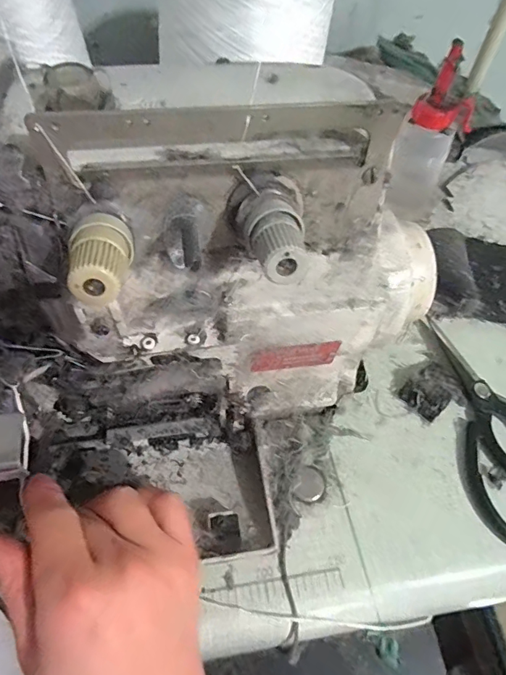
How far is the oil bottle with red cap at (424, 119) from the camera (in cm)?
38.1
